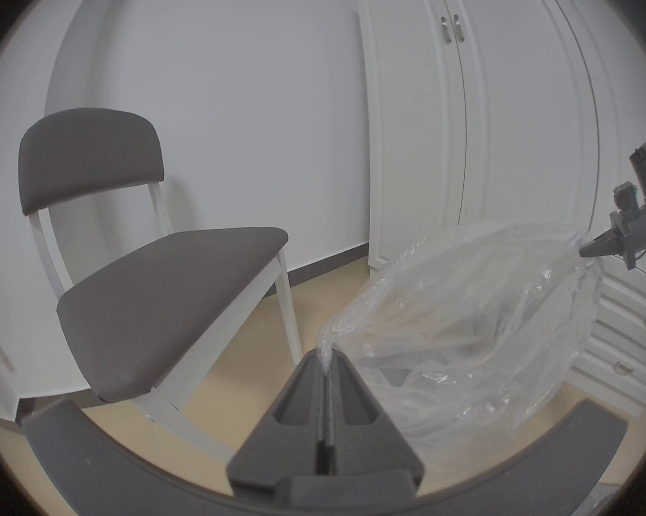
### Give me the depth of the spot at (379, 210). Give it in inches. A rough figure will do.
Seen from the camera, the spot at (379, 210) lies at a depth of 32 inches.

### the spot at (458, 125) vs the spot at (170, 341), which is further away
For the spot at (458, 125) versus the spot at (170, 341), the deeper object is the spot at (458, 125).

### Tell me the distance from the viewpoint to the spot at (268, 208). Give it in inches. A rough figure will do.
The spot at (268, 208) is at a depth of 31 inches.

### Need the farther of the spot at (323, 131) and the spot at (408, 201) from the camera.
Between the spot at (323, 131) and the spot at (408, 201), the one lying at greater depth is the spot at (323, 131).

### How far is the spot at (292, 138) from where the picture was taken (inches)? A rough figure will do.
The spot at (292, 138) lies at roughly 29 inches from the camera.

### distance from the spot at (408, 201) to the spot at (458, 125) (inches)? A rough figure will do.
Measured point to point, the spot at (408, 201) and the spot at (458, 125) are 13 inches apart.

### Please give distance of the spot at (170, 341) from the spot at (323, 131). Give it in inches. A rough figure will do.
distance from the spot at (170, 341) to the spot at (323, 131) is roughly 38 inches

